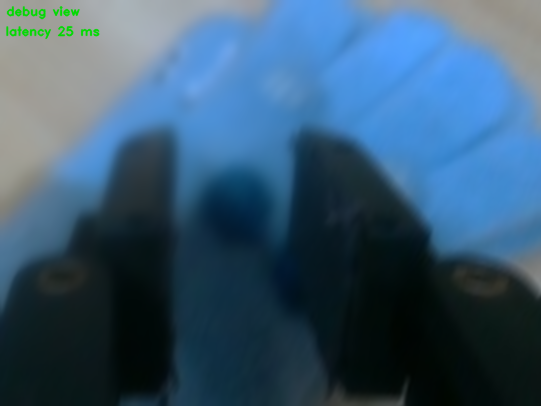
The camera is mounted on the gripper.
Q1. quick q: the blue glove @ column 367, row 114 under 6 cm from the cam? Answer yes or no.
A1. no

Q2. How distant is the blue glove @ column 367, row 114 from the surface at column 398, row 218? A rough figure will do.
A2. 5 cm

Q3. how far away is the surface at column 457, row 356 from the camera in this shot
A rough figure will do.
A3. 7 cm

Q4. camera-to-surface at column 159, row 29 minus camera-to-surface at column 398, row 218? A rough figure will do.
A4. 8 cm

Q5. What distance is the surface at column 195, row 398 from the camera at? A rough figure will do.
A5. 9 cm

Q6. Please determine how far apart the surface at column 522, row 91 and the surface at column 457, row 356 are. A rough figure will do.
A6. 11 cm

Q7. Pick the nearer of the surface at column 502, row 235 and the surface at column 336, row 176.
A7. the surface at column 336, row 176

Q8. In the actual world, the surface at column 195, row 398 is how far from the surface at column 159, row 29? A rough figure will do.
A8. 10 cm

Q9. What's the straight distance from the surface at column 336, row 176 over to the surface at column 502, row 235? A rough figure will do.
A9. 4 cm

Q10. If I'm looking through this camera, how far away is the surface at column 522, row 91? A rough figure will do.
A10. 16 cm

